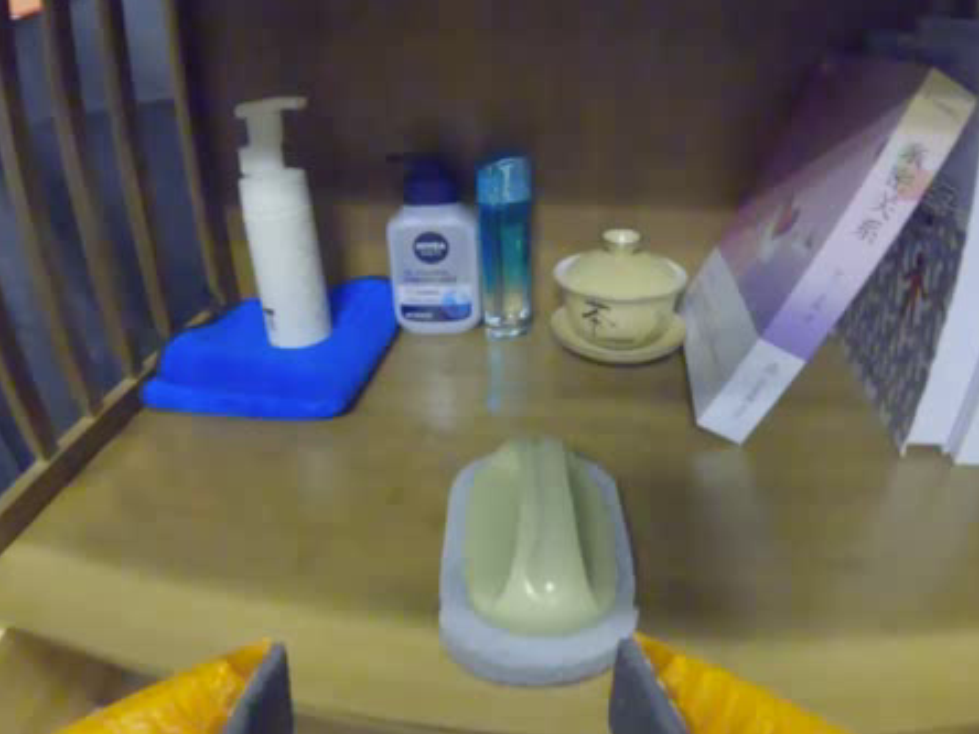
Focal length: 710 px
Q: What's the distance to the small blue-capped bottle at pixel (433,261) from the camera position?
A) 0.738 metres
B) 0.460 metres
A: B)
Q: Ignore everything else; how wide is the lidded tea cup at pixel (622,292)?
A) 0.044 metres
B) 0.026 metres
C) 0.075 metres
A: C)
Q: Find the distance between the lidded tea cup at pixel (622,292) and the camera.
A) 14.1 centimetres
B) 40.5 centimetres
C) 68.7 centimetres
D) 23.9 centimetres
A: B)
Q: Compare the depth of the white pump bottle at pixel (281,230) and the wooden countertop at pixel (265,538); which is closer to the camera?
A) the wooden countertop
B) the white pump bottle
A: A)
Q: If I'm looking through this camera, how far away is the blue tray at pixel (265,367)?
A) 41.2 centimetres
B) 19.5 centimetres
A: A)
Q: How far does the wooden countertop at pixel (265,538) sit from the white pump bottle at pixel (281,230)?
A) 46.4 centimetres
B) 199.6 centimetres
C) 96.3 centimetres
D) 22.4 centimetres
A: D)
